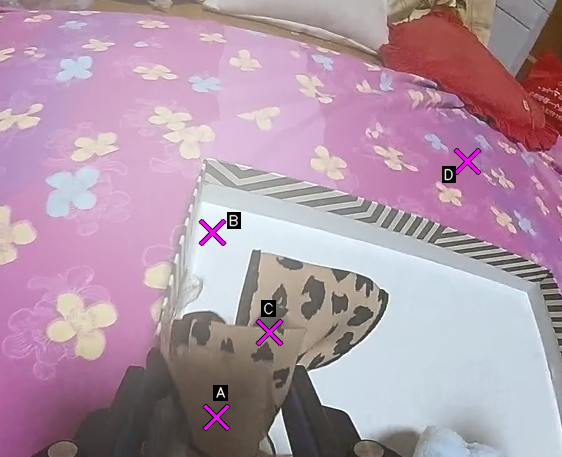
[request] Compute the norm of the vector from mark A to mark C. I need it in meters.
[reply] About 0.031 m, straight-line.
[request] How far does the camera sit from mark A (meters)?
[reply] Somewhere near 0.099 m.
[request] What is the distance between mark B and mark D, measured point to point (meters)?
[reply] Around 0.390 m, point to point.
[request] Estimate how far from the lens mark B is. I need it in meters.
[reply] About 0.244 m from the camera.
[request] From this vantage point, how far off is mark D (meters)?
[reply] Looks like 0.481 m.
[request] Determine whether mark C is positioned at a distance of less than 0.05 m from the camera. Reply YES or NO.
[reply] NO
